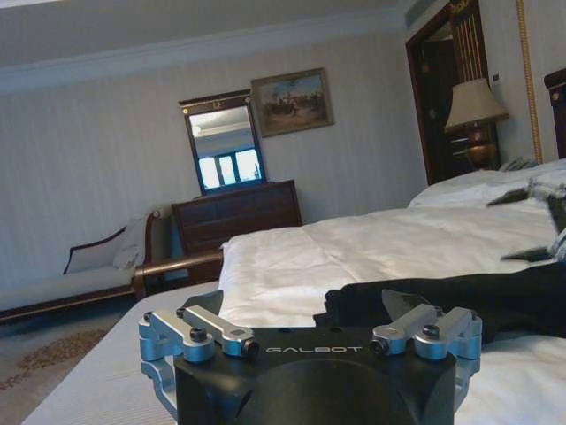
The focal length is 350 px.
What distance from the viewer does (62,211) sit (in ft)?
11.60

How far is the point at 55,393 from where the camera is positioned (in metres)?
0.88

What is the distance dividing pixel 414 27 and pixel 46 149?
3950 mm

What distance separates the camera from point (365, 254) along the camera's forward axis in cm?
92.7

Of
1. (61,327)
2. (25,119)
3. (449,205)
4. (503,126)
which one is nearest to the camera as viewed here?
(449,205)

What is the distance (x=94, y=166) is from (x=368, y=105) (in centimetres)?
295.2

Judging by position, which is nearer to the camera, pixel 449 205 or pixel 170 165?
pixel 449 205

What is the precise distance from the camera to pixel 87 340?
256.4cm

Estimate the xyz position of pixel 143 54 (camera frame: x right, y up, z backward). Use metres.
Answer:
(-1.428, 1.641, -3.513)

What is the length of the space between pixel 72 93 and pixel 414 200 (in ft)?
11.25

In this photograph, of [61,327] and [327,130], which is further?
[327,130]

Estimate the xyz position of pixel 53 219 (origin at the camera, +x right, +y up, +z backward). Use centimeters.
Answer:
(-235.7, -2.5, -353.2)

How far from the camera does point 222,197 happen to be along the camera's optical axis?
321.7 centimetres

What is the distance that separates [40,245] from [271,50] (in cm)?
311.5

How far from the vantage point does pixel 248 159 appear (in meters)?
3.67

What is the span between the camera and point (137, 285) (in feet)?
5.72

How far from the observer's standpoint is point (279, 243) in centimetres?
132.0
